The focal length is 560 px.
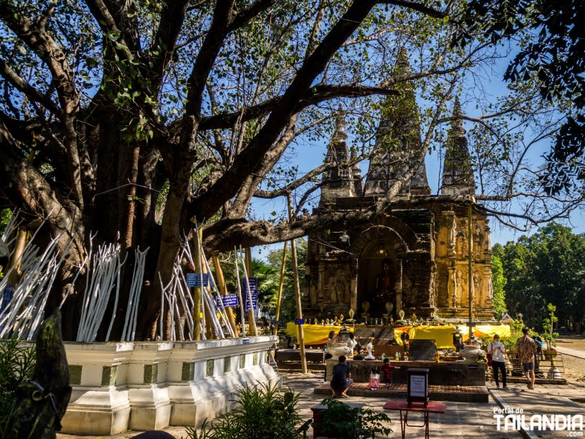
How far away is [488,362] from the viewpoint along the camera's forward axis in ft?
48.0

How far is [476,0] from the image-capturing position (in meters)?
6.57

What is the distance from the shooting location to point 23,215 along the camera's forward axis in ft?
26.0

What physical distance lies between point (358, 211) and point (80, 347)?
5201 millimetres

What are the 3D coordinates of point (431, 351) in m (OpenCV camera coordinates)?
(3.22, 3.05, 12.97)

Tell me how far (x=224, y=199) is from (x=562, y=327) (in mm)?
60247

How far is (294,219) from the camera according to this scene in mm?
10094

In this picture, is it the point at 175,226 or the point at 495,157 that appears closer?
the point at 175,226

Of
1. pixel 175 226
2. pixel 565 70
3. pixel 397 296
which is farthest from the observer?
pixel 397 296

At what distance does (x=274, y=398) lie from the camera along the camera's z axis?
5758 millimetres

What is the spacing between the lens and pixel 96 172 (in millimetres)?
9797

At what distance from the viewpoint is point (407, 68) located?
1505 cm

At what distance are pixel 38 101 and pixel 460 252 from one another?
69.8 feet

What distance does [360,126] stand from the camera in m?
11.6

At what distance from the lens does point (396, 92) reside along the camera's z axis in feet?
27.1

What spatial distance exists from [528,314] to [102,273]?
57552 millimetres

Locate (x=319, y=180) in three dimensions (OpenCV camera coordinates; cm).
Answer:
(56, -80, 1159)

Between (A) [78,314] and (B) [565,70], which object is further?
(A) [78,314]

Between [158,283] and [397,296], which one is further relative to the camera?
[397,296]

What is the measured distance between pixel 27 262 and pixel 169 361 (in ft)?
8.11

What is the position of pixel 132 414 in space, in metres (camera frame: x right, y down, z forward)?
(-1.92, 2.34, 6.71)

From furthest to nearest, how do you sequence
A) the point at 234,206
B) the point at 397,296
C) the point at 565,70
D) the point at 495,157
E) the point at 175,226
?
the point at 397,296 → the point at 495,157 → the point at 234,206 → the point at 175,226 → the point at 565,70

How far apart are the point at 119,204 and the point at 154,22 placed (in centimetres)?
295
